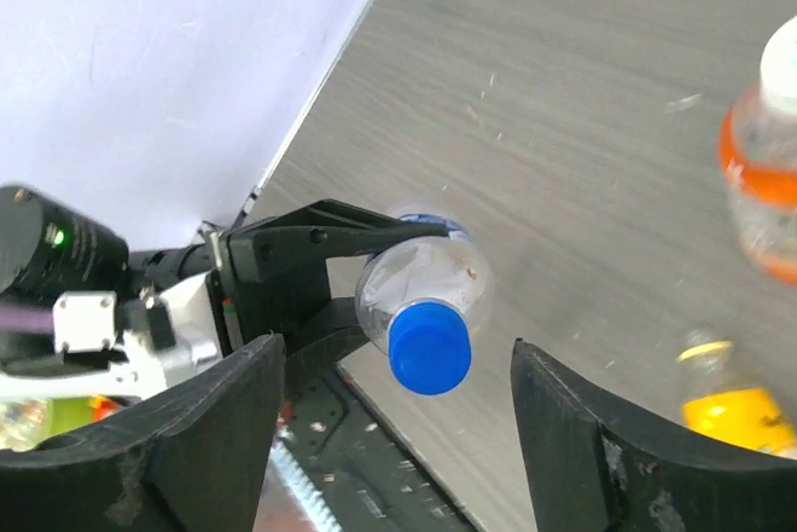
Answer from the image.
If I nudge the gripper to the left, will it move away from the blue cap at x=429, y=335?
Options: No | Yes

Yes

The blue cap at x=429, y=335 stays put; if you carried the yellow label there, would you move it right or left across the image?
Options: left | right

left

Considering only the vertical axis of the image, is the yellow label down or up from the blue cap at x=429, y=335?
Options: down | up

down

